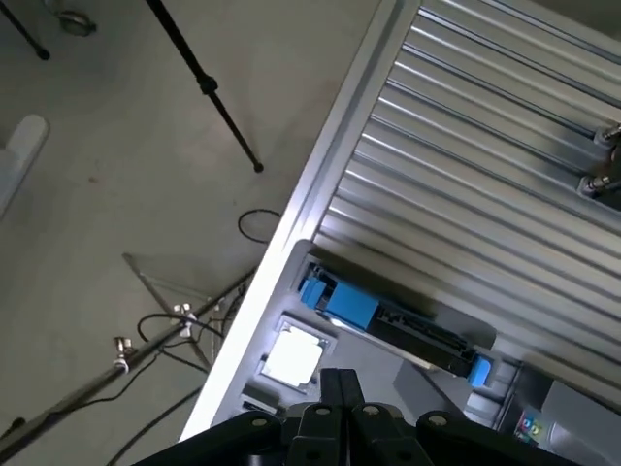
I need to know which is nearer the camera, the disk @ [353, 309] or the small square CPU chip @ [290, 356]. Answer in a sentence.
Comparing the disk @ [353, 309] with the small square CPU chip @ [290, 356], the nearer to the camera is the disk.
Check whether pixel [562, 430] lies at a greater depth than pixel [426, 108]. (Y/N)
N
depth check: pixel [98, 303] vs pixel [361, 255], which is farther
Answer in a sentence.
Comparing how far pixel [98, 303] and pixel [361, 255] are from the camera, the farther is pixel [98, 303].
Depth reading at pixel [55, 184]? Answer in a sentence.
The camera sees pixel [55, 184] at a depth of 1220 mm.
